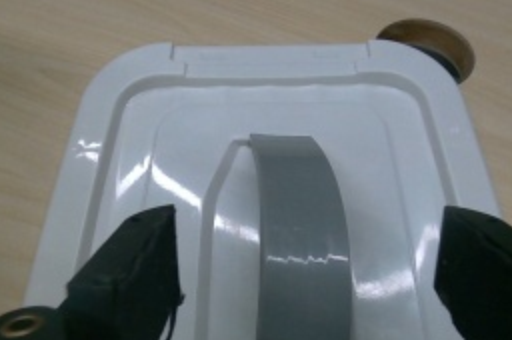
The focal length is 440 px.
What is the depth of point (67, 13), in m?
0.235
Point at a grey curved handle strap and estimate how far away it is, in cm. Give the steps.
Location: (307, 277)
Endpoints: (260, 290), (350, 291)
Size in pixels = sqrt((350 - 260)^2 + (291 - 290)^2) = 90 px
Actual size ≈ 2.4 cm
Distance from the camera = focal length * actual size / size in pixels = 440 * 2.4 / 90 = 11.7 cm
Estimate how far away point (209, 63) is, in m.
0.207
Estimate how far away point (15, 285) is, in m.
0.164
